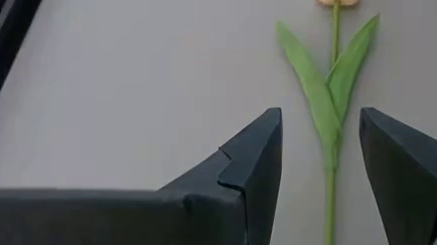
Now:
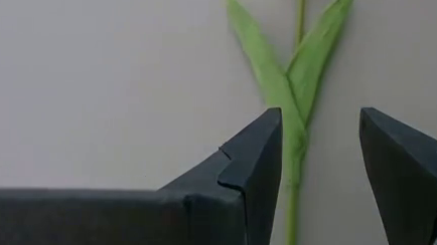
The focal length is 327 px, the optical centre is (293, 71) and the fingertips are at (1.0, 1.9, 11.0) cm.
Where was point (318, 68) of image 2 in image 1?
[351, 79]
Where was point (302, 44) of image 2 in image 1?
[338, 60]
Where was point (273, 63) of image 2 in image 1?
[316, 76]
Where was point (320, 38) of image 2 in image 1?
[352, 55]
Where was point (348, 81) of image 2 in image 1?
[374, 90]
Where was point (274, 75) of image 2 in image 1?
[317, 85]
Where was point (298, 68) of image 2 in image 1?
[335, 79]
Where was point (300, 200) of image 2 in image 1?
[338, 185]
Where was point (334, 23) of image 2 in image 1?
[363, 43]
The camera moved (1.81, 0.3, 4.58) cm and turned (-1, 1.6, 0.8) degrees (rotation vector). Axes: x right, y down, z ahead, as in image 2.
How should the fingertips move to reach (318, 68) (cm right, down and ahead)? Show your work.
Match in image 1: (351, 79)
Lens distortion: small
Without the rotation = (351, 79) rotated by (1, -1.6, -0.8) degrees = (342, 73)
Shift in x = 342 - 318 = 24 px
Pixels from centre = 342 - 293 = 49 px
Depth = (focal length × move right - pixels from centre × move ahead) / shift = (327 × 1.81 - 49 × 4.58) / 24 = (591.87 - 224.42) / 24 = 367.45 / 24 = 15.3 cm
Right of the camera = (x - centre x) × depth / focal length = (318 - 293) × 15.3 / 327 = 1.2 cm
Down from the camera = (y - centre y) × depth / focal length = (68 - 71) × 15.3 / 327 = -0.1 cm
Offset = (right, down, depth) - fingertips = (1.2, -0.1, 15.3) - (1.0, 1.9, 11.0) = (0.2, -2.0, 4.3) cm
Between the fingers? no
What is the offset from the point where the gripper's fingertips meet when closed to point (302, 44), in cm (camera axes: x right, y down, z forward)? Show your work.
Match in image 1: (338, 60)
Lens distortion: small
Without the rotation = (338, 60) rotated by (1, -1.6, -0.8) degrees = (329, 54)
Shift in x = 329 - 302 = 27 px
Pixels from centre = 329 - 293 = 36 px
Depth = (focal length × move right - pixels from centre × move ahead) / shift = (327 × 1.81 - 36 × 4.58) / 27 = (591.87 - 164.88) / 27 = 426.99 / 27 = 15.8 cm
Right of the camera = (x - centre x) × depth / focal length = (302 - 293) × 15.8 / 327 = 0.4 cm
Down from the camera = (y - centre y) × depth / focal length = (44 - 71) × 15.8 / 327 = -1.3 cm
Offset = (right, down, depth) - fingertips = (0.4, -1.3, 15.8) - (1.0, 1.9, 11.0) = (-0.6, -3.2, 4.8) cm
Between the fingers? no
